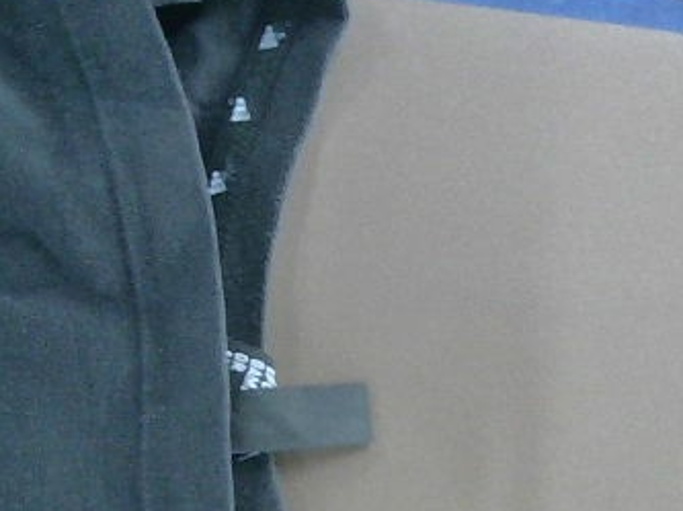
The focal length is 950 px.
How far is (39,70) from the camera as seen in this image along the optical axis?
24.2 cm

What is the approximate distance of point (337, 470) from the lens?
9.66 inches

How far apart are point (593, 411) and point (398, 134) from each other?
91 millimetres

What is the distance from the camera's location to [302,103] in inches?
10.04

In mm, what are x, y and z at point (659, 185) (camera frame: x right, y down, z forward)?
(87, -19, 257)

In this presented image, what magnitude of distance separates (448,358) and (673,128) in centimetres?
8.9

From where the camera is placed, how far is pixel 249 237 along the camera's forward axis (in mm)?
250

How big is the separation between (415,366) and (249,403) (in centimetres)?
4.5

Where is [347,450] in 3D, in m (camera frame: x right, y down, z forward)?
(0.002, 0.051, 0.246)

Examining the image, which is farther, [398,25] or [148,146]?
[398,25]

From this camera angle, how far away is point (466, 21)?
263 mm

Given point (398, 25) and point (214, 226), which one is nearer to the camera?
point (214, 226)

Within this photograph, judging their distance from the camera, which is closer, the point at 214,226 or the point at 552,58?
the point at 214,226

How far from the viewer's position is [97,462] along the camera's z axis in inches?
9.18

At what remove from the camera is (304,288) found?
25.2cm

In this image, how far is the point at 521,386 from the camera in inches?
9.79

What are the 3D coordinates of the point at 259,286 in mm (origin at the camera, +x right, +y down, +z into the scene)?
(-21, 8, 248)

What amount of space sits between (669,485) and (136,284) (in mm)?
148

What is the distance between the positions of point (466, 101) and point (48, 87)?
107mm

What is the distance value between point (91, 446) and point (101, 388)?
0.047 ft

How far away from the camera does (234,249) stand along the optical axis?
249 millimetres
